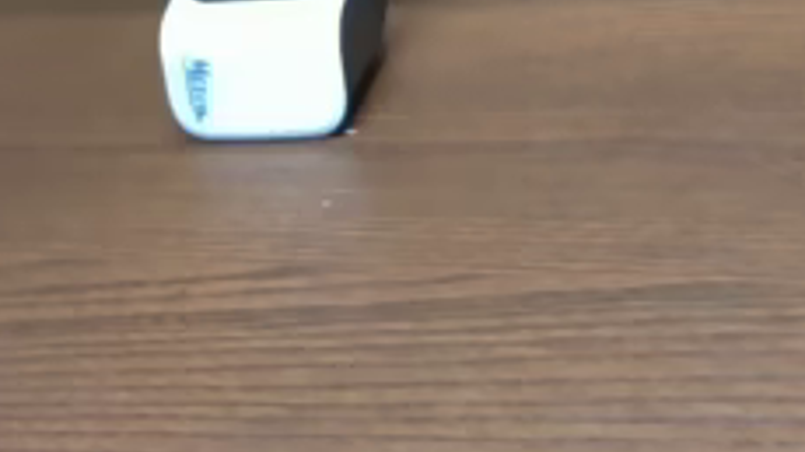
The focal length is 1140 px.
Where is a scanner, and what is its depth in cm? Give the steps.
Pixel: (271, 12)
Edges: (162, 12), (386, 12)
Apparent span = 386 - 162 = 224 px
Real span: about 11.0 cm
Distance from the camera = focal length * real span / apparent span = 1140 * 11.0 / 224 = 56.0 cm
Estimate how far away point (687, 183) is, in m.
0.46
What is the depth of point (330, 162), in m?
0.52
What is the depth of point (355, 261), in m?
0.44
